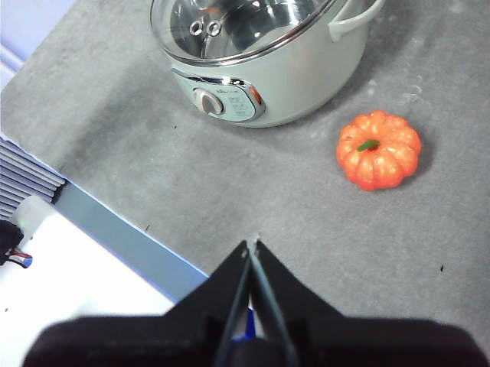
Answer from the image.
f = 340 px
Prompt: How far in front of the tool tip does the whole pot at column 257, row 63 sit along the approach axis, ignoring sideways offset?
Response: Roughly 24.5 centimeters.

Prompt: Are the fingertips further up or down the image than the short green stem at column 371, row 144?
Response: Down.

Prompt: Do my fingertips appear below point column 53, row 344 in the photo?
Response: No.

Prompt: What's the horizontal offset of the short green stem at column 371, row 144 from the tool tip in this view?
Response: Right: 11.9 centimeters.

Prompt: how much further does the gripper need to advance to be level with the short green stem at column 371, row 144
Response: Roughly 21.4 centimeters.

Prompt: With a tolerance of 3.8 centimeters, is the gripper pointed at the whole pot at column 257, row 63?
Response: No.

